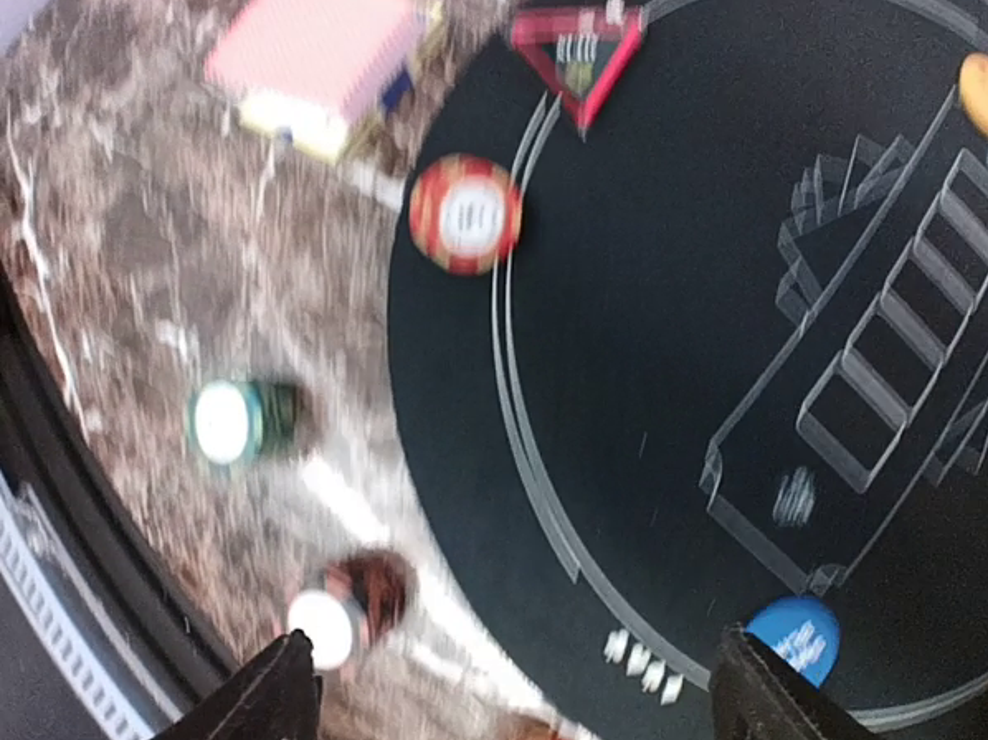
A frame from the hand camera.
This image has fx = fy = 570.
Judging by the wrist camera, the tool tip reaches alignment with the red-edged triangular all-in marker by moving up.
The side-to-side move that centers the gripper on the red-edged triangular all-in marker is 1.1 inches to the right.
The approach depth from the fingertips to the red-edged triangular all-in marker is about 8.3 inches.
